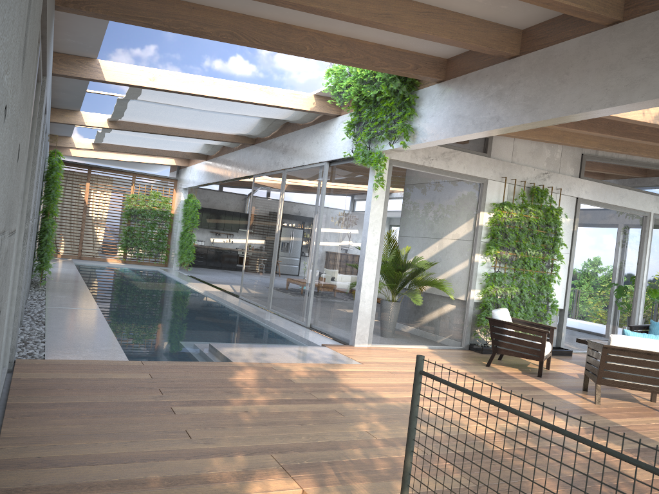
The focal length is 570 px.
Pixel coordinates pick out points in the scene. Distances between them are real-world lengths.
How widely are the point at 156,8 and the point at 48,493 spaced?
13.7 ft

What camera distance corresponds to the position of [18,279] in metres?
4.79

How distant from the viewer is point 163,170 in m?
19.7

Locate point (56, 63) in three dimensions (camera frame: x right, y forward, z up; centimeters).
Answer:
(-345, 722, 233)

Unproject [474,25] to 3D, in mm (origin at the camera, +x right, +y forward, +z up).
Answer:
(1365, 5368, 2085)

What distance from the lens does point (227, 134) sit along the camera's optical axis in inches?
493

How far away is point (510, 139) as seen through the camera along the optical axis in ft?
29.5

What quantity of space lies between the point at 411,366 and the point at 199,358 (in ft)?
8.23

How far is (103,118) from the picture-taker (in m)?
11.4

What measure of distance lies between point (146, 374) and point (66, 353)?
42.1 inches

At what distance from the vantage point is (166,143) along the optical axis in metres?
14.7

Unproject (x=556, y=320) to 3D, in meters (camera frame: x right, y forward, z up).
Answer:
(3.88, 9.74, -1.26)

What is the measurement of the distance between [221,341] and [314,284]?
2.22 meters

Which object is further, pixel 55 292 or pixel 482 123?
pixel 55 292

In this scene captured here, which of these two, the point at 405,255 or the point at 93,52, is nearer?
the point at 93,52

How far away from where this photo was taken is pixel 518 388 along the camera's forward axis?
20.8ft

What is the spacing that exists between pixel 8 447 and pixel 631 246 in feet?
34.0

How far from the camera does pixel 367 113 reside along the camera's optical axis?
799 cm

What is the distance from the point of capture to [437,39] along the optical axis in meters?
5.28

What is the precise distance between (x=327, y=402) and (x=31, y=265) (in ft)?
18.6

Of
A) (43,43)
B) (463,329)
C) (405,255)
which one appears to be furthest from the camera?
(463,329)

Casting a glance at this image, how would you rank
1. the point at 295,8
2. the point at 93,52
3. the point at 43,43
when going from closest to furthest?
the point at 43,43 → the point at 295,8 → the point at 93,52

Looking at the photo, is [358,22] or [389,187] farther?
[389,187]
